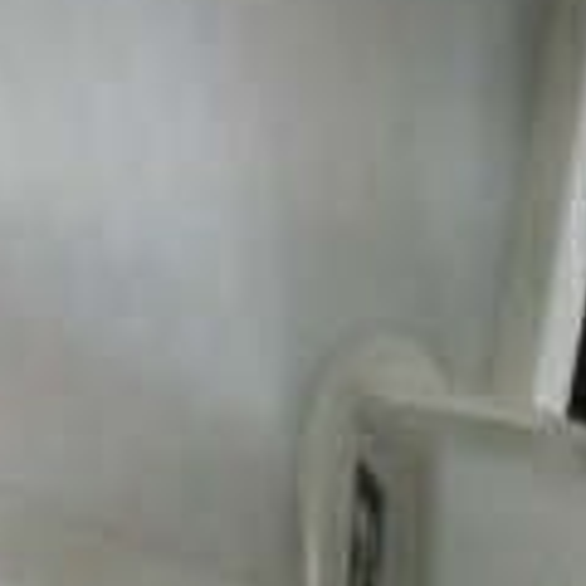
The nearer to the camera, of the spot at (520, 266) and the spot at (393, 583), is the spot at (393, 583).
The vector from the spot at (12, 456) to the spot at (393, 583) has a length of 4.1 inches.
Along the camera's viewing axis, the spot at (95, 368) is 6.1 inches out.
